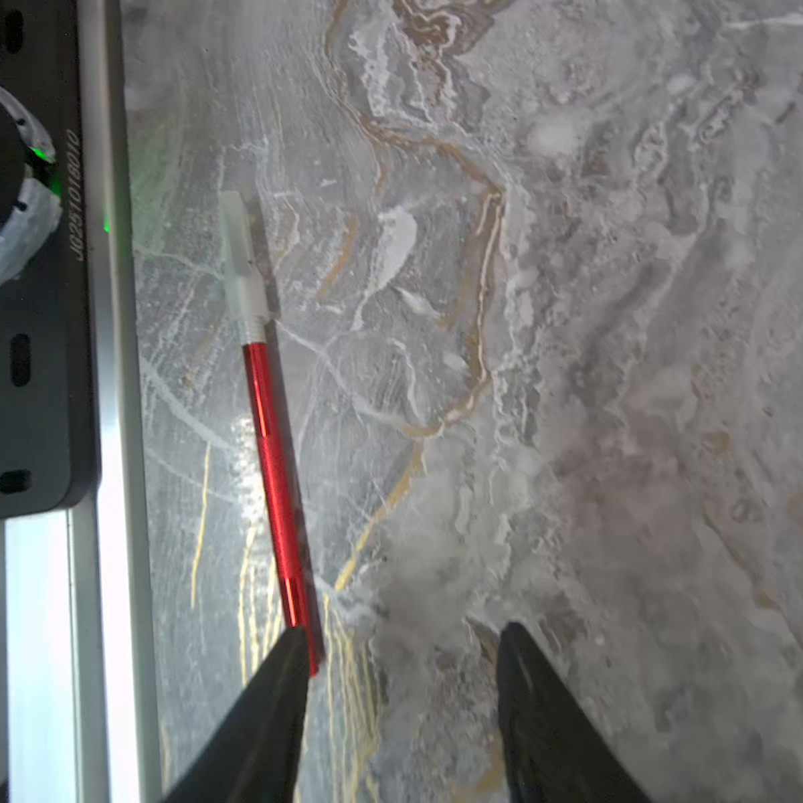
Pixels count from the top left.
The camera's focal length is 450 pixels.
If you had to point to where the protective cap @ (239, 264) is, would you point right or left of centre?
left
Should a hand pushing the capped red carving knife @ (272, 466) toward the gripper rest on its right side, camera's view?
no
